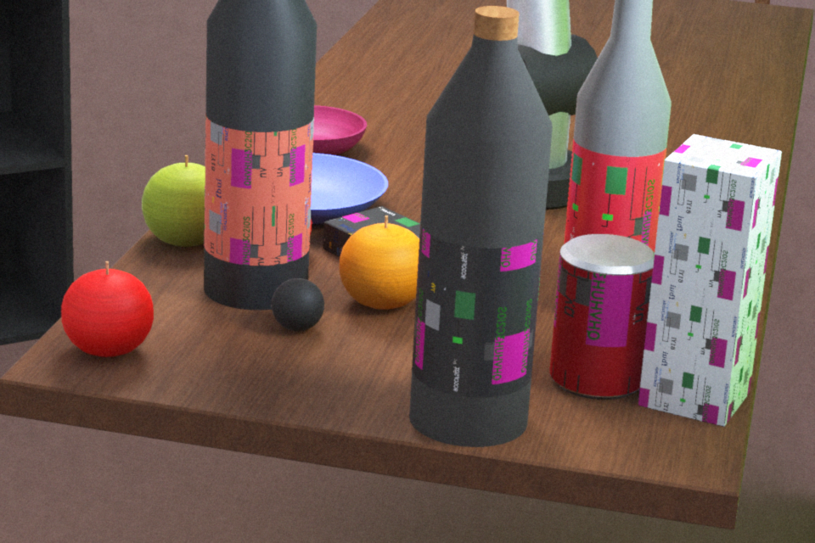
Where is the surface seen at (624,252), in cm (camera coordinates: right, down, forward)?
(16.4, -1.4, 147.0)

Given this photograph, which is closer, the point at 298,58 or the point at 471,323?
the point at 471,323

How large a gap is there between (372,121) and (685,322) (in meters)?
0.71

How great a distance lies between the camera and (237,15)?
4.991ft

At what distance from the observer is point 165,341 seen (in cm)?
154.1

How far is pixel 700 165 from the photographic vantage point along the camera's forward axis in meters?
1.39

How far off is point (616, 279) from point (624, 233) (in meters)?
0.14

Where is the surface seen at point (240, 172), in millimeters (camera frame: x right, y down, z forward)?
(-134, -79, 1561)

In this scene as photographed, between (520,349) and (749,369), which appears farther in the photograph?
(749,369)

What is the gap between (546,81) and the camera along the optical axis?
181.0cm

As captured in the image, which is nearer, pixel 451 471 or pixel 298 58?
pixel 451 471

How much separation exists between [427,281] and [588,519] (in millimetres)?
1483

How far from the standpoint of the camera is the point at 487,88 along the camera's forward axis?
4.320ft

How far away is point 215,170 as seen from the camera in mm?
1575

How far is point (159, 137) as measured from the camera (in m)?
4.23

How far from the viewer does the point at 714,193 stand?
54.86 inches

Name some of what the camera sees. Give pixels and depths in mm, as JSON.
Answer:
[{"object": "box", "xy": [708, 277], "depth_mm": 1418}, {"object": "bottle", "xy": [480, 243], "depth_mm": 1342}]

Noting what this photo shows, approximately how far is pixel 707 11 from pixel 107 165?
1808mm
